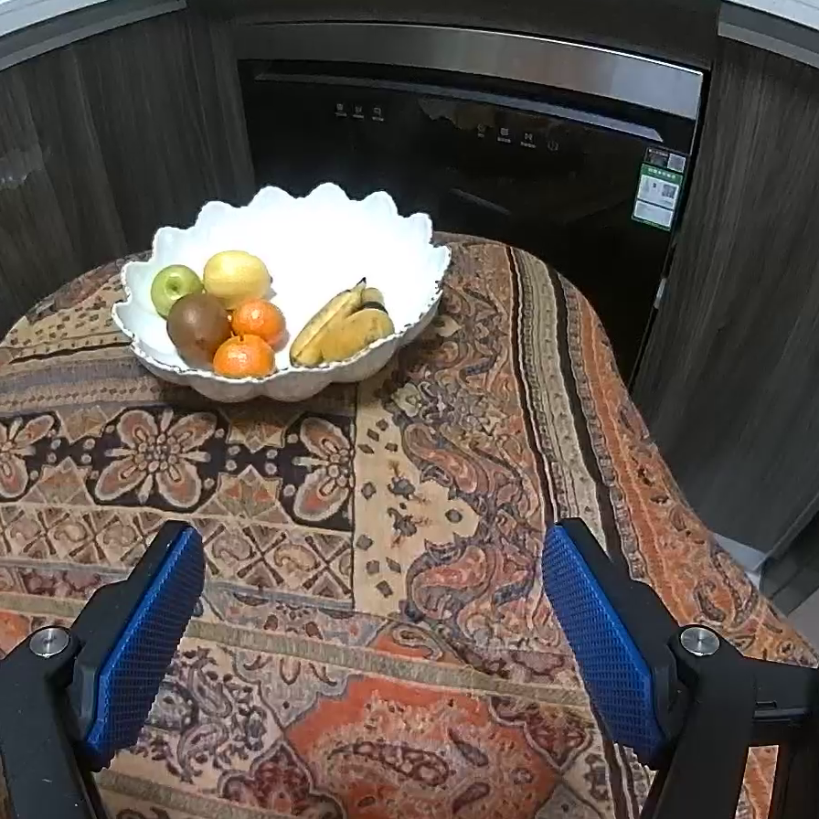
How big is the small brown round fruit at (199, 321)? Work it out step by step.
Physical size ≈ 5.4 cm
Edge pixels: (179, 354), (215, 297)
Size in pixels = sqrt((215 - 179)^2 + (354 - 297)^2) = 67 px
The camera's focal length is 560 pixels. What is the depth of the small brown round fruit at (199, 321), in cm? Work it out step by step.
Depth = focal length * physical size / size in pixels = 560 * 5.4 / 67 = 45.1 cm
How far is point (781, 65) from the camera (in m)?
0.34
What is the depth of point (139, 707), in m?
0.07
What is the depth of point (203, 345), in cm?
42.0
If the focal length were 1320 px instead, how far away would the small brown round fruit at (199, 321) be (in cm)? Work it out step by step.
Depth = focal length * physical size / size in pixels = 1320 * 5.4 / 67 = 106.4 cm
